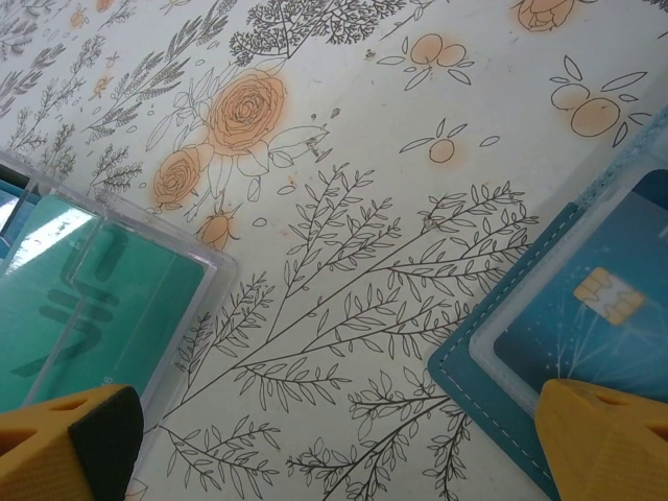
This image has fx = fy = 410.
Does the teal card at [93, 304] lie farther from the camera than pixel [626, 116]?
Yes
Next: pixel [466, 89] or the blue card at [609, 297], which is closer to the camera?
The blue card at [609, 297]
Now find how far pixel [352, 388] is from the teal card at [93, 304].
0.088 m
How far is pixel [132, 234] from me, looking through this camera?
0.137 m
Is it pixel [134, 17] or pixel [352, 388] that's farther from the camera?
Pixel [134, 17]
